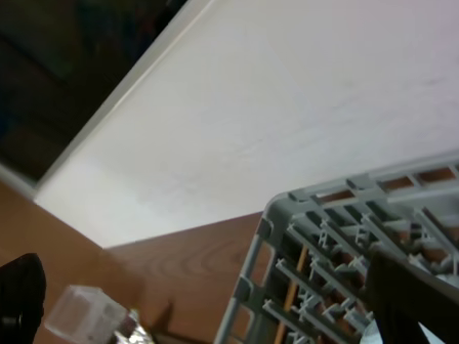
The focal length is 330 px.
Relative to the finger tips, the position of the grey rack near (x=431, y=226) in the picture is higher.
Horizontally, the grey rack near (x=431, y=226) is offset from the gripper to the right.
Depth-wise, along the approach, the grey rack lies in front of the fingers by 19.6 centimetres.
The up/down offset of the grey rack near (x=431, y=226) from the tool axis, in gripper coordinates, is 12.4 centimetres down.
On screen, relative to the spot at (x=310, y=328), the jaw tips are higher.
